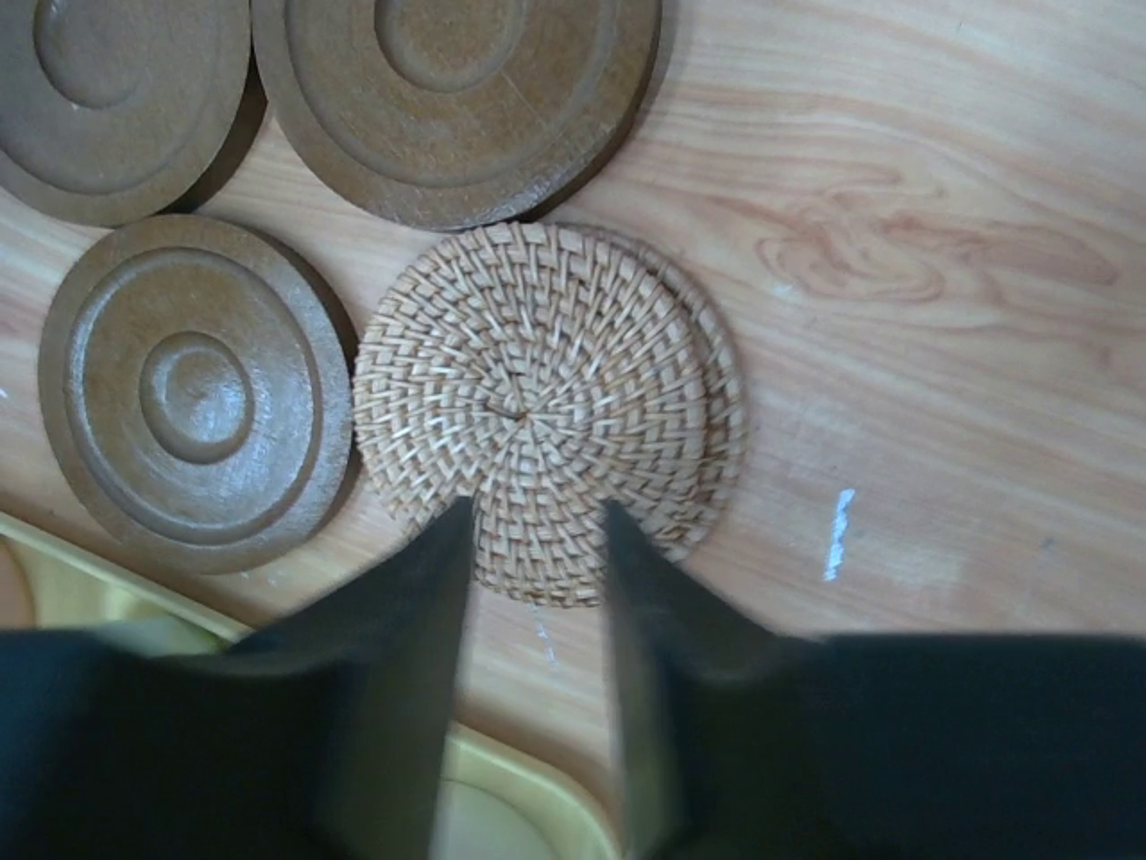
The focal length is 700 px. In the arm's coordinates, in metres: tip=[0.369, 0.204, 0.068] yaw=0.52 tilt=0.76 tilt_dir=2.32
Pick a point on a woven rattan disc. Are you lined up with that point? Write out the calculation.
Woven rattan disc: pixel (527, 380)
Spot straight below the gripper: (578, 475)
Error right in the picture ≈ -0.014 m
Error up in the picture ≈ 0.026 m
Picture right, in the arm's axes = (cos(yaw), sin(yaw)) = (cos(0.52), sin(0.52)) = (0.868, 0.497)
Picture up, in the arm's axes = (-sin(yaw), cos(yaw)) = (-0.497, 0.868)
Move = error right × picture right + error up × picture up = -0.014 × (0.868, 0.497) + 0.026 × (-0.497, 0.868) = (-0.025, 0.016) m
New position = tip + move = (0.369, 0.204) + (-0.025, 0.016) = (0.344, 0.220) m
Distance to move = √((-0.025)² + 0.016²) = 0.030 m
Lined up (within 0.02 m)? 0.030 ≥ 0.02, so no
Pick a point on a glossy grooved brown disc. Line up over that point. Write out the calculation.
Glossy grooved brown disc: pixel (197, 377)
Spot straight below the gripper: (578, 475)
Error right in the picture ≈ -0.120 m
Error up in the picture ≈ 0.025 m
Picture right, in the arm's axes = (cos(yaw), sin(yaw)) = (cos(0.52), sin(0.52)) = (0.868, 0.497)
Picture up, in the arm's axes = (-sin(yaw), cos(yaw)) = (-0.497, 0.868)
Move = error right × picture right + error up × picture up = -0.120 × (0.868, 0.497) + 0.025 × (-0.497, 0.868) = (-0.117, -0.038) m
New position = tip + move = (0.369, 0.204) + (-0.117, -0.038) = (0.252, 0.166) m
Distance to move = √((-0.117)² + (-0.038)²) = 0.123 m
Already lined up (within 0.02 m)? 0.123 ≥ 0.02, so no
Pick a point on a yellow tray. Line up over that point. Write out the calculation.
Yellow tray: pixel (514, 796)
Spot straight below the gripper: (578, 475)
Error right in the picture ≈ -0.021 m
Error up in the picture ≈ -0.105 m
Picture right, in the arm's axes = (cos(yaw), sin(yaw)) = (cos(0.52), sin(0.52)) = (0.868, 0.497)
Picture up, in the arm's axes = (-sin(yaw), cos(yaw)) = (-0.497, 0.868)
Move = error right × picture right + error up × picture up = -0.021 × (0.868, 0.497) + (-0.105) × (-0.497, 0.868) = (0.034, -0.102) m
New position = tip + move = (0.369, 0.204) + (0.034, -0.102) = (0.403, 0.102) m
Distance to move = √(0.034² + (-0.102)²) = 0.108 m
Already lined up (within 0.02 m)? 0.108 ≥ 0.02, so no
